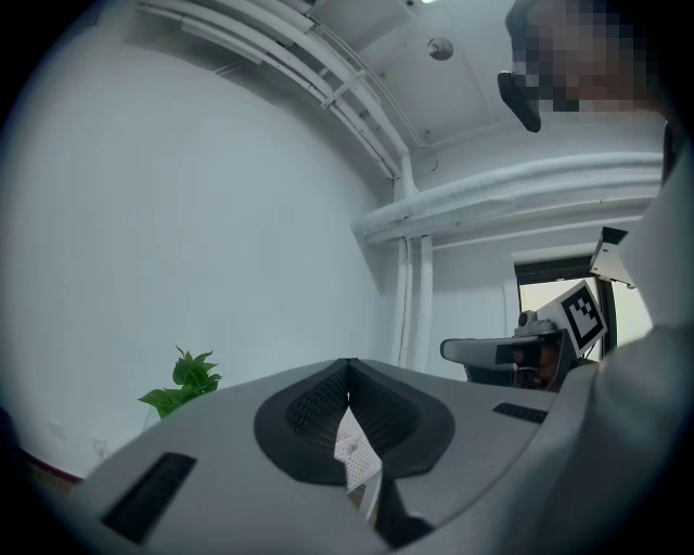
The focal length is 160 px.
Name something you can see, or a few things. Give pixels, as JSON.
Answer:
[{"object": "plant", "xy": [183, 385]}]

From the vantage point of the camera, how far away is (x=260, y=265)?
79.6 cm

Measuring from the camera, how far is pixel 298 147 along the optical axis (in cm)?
102.0

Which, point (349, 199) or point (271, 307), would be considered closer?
point (271, 307)

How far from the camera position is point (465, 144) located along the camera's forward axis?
119.9 cm

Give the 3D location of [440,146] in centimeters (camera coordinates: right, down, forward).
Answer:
(104.7, -148.6, 139.2)

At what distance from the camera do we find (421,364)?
0.978 meters

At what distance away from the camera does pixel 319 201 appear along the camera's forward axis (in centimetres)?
113.7

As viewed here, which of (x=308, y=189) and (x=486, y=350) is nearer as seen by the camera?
(x=486, y=350)

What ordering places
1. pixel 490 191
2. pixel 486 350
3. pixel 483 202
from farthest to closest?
1. pixel 483 202
2. pixel 490 191
3. pixel 486 350

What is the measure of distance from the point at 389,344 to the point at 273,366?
1014 mm

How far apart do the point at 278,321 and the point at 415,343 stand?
0.908 meters

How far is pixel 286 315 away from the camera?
877 millimetres

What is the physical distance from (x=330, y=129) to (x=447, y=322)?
6.826ft

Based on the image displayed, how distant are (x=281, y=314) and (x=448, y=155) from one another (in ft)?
6.918

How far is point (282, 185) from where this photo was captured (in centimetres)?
91.5

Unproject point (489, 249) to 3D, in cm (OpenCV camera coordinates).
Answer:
(112.8, -23.2, 105.1)

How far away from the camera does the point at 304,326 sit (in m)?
0.953
